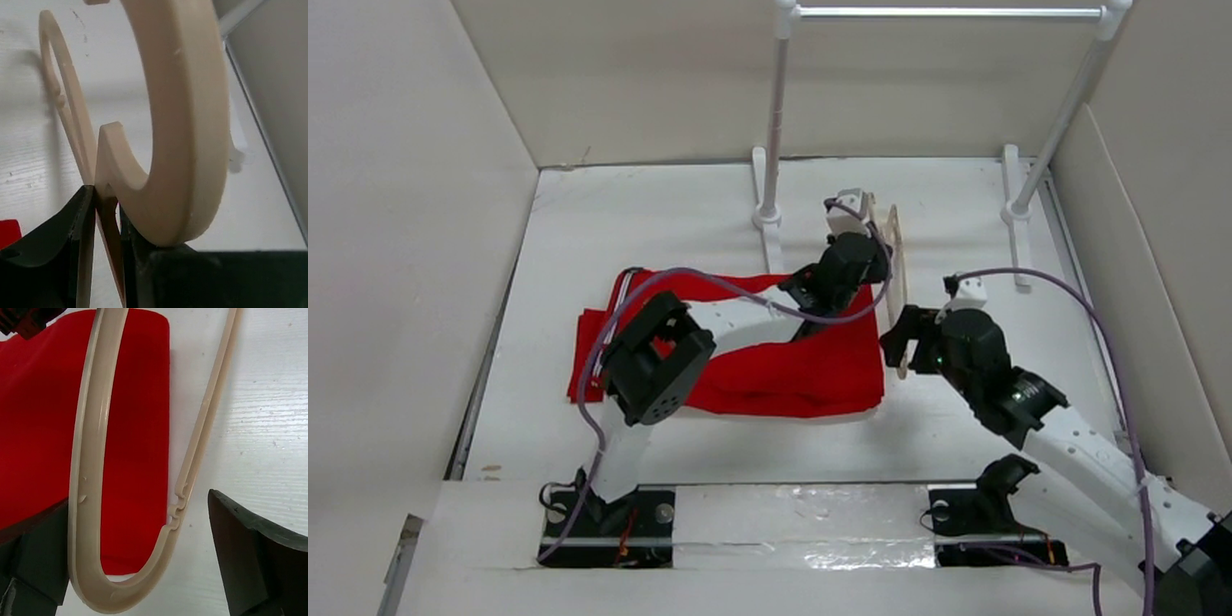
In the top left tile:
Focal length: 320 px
(1) Pick the farther one: pixel column 50, row 259 or pixel column 6, row 128.
Solution: Pixel column 6, row 128.
(2) From the camera, how far is pixel column 0, row 32? Report lengths in centimetres. A rough figure will do.
Solution: About 30 centimetres.
(3) what's the gap in depth from pixel column 45, row 113 to pixel column 89, row 65
Report lengths in centimetres. A rough figure will do.
Solution: About 5 centimetres.
(4) What's the distance from my viewpoint to pixel column 239, row 144? Report lengths in centimetres. A rough figure will do.
Solution: About 43 centimetres.
(5) Pixel column 121, row 73 — depth? Report lengths in centimetres. A rough figure will do.
Solution: About 38 centimetres.
